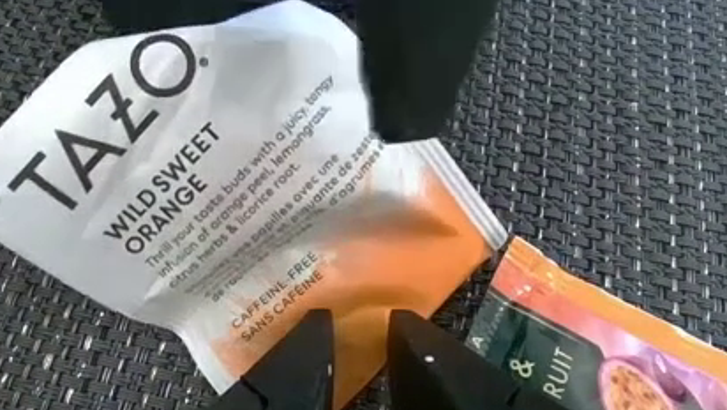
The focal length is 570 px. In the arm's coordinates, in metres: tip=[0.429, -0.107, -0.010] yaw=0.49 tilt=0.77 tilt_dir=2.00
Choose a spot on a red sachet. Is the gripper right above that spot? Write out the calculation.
Red sachet: pixel (639, 400)
Spot straight below the gripper: (344, 337)
Gap right in the picture ≈ 0.049 m
Gap up in the picture ≈ -0.014 m
Picture right, in the arm's axes = (cos(yaw), sin(yaw)) = (cos(0.49), sin(0.49)) = (0.882, 0.471)
Picture up, in the arm's axes = (-sin(yaw), cos(yaw)) = (-0.471, 0.882)
Move = gap right * picture right + gap up * picture up = 0.049 * (0.882, 0.471) + (-0.014) * (-0.471, 0.882) = (0.050, 0.011) m
New position = tip + move = (0.429, -0.107) + (0.050, 0.011) = (0.479, -0.096) m
Length of the move = sqrt(0.050^2 + 0.011^2) = 0.051 m
Lined up (within 0.02 m)? 0.051 >= 0.02, so no
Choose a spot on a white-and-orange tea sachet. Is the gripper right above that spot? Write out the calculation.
White-and-orange tea sachet: pixel (184, 179)
Spot straight below the gripper: (344, 337)
Gap right in the picture ≈ -0.029 m
Gap up in the picture ≈ 0.022 m
Picture right, in the arm's axes = (cos(yaw), sin(yaw)) = (cos(0.49), sin(0.49)) = (0.882, 0.471)
Picture up, in the arm's axes = (-sin(yaw), cos(yaw)) = (-0.471, 0.882)
Move = gap right * picture right + gap up * picture up = -0.029 * (0.882, 0.471) + 0.022 * (-0.471, 0.882) = (-0.036, 0.006) m
New position = tip + move = (0.429, -0.107) + (-0.036, 0.006) = (0.393, -0.101) m
Length of the move = sqrt((-0.036)^2 + 0.006^2) = 0.036 m
Lined up (within 0.02 m)? 0.036 >= 0.02, so no
